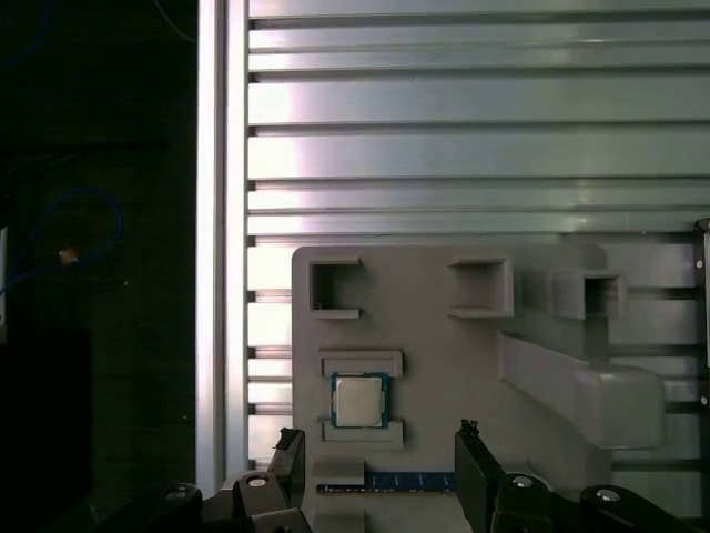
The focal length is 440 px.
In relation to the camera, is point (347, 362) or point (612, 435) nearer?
point (612, 435)

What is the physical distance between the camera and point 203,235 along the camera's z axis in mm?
316

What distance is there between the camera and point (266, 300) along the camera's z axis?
0.32 metres

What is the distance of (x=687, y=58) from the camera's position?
0.31 m

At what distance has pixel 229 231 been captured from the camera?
316mm

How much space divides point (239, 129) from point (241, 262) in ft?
0.32

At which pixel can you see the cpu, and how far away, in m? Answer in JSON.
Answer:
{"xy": [357, 401], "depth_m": 0.290}

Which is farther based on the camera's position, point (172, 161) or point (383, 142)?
point (172, 161)

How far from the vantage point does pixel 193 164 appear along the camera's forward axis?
3.917ft

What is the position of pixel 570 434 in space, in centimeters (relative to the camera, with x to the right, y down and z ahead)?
(14.9, 11.2, 30.0)

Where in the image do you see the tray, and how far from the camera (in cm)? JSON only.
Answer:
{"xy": [444, 368], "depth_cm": 30.3}

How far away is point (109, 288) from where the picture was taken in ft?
3.90

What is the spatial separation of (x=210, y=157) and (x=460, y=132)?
0.18m

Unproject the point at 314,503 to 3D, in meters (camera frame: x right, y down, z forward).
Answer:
(-0.028, 0.160, 0.302)

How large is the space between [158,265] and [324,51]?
1.02 m

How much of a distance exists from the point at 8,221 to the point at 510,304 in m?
1.20

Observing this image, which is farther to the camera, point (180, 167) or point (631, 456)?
point (180, 167)

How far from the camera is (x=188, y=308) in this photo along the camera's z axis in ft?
3.87

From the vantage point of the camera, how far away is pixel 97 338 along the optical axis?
1182mm
